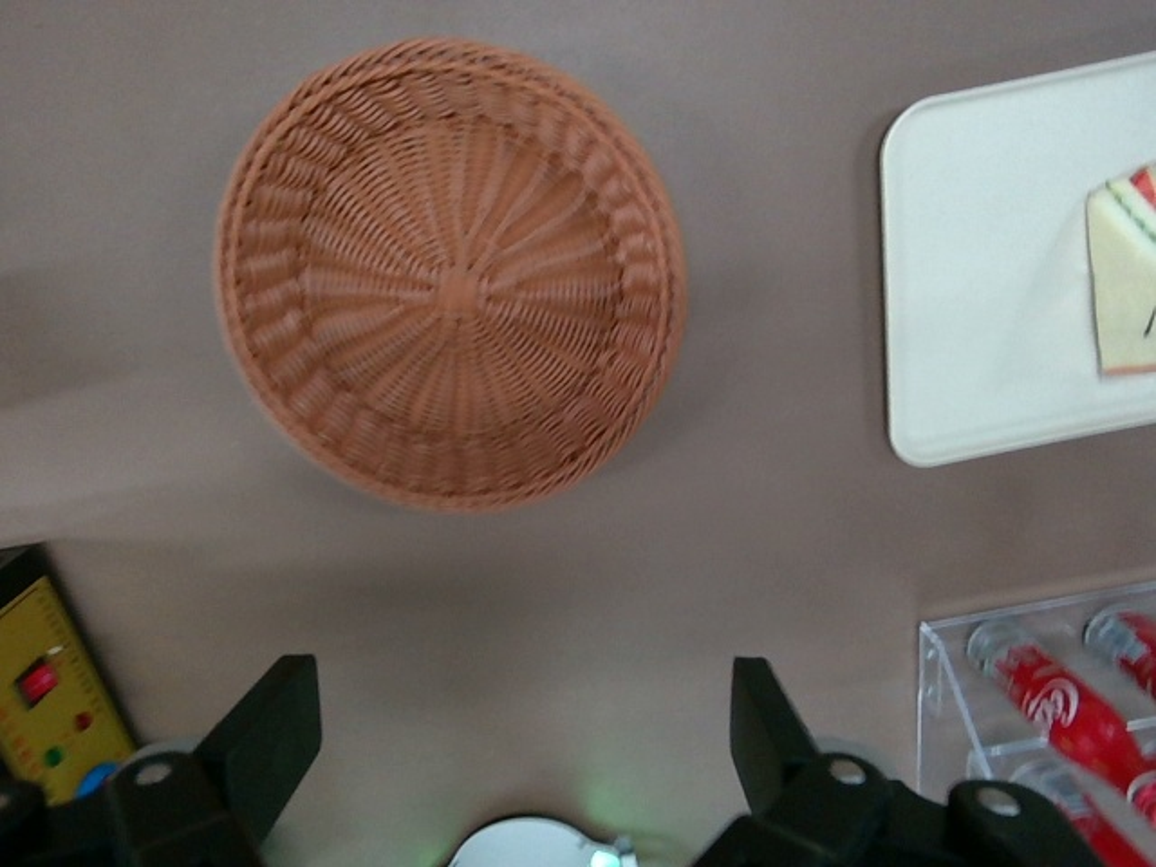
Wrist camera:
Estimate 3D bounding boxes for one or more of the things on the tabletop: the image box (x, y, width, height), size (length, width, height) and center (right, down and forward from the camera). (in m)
brown wicker basket: [217, 40, 469, 471]; [0.281, 0.280, 0.060]; [-0.079, -0.092, 0.464] m

